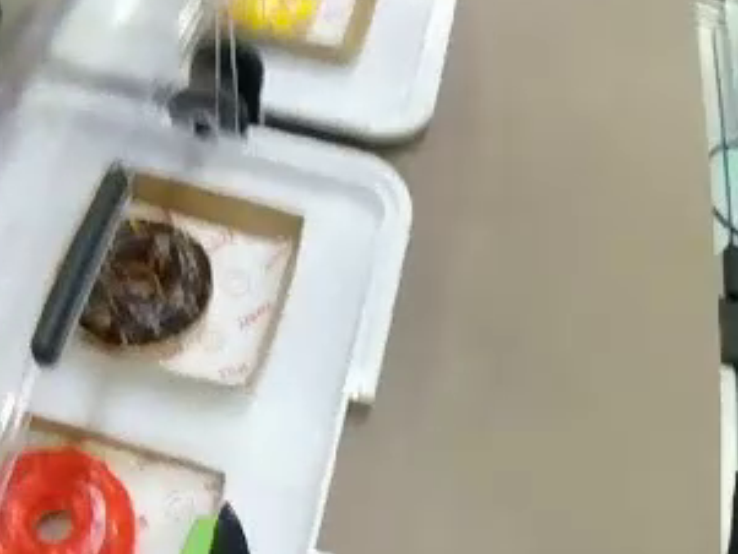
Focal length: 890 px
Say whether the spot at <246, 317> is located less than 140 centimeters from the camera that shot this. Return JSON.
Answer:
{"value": true}
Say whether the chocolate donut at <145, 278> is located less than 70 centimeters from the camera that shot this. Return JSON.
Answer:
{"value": true}
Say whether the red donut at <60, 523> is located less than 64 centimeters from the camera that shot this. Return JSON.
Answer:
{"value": true}
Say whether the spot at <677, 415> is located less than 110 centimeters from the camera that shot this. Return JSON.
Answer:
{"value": true}
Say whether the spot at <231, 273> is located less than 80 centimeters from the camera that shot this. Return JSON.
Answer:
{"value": true}
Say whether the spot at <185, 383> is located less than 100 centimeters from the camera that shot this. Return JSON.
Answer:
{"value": true}
